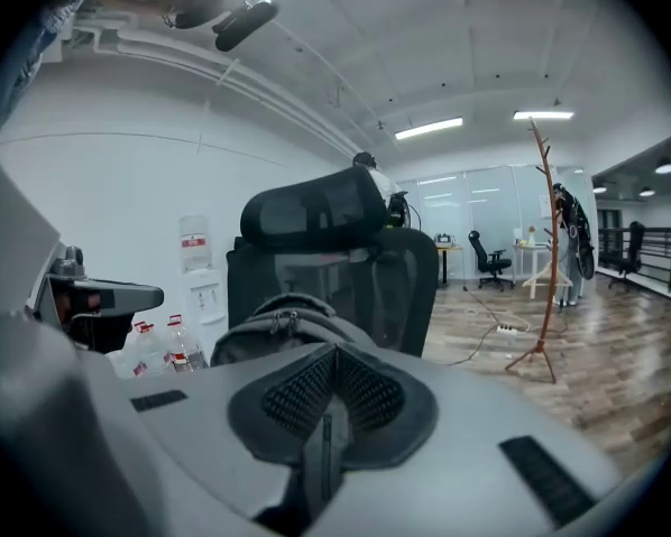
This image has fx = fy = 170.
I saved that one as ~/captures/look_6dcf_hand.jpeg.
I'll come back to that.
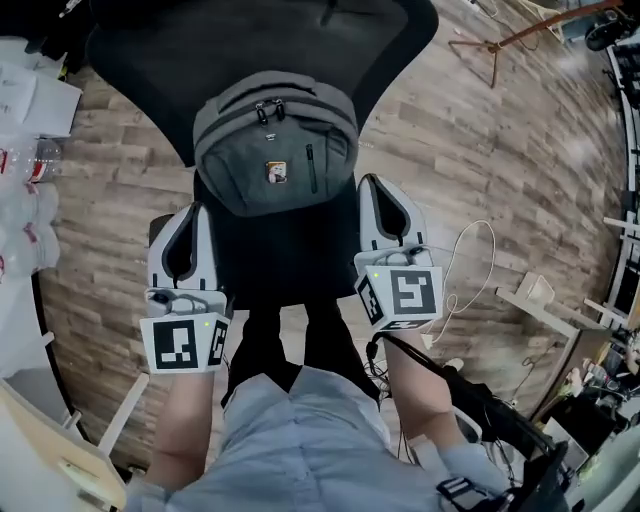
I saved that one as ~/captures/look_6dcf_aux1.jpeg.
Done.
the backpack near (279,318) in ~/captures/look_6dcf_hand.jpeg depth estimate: 0.24 metres
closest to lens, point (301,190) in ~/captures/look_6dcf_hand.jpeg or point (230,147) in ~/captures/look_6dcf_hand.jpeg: point (301,190) in ~/captures/look_6dcf_hand.jpeg
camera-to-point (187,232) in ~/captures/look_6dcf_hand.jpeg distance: 1.04 metres
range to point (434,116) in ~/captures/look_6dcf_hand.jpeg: 2.36 metres
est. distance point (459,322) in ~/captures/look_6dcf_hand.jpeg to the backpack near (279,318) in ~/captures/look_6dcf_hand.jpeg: 1.98 metres
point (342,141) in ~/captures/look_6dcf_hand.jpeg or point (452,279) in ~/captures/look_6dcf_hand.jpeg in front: point (342,141) in ~/captures/look_6dcf_hand.jpeg
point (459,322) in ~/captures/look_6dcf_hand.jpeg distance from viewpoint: 1.54 metres
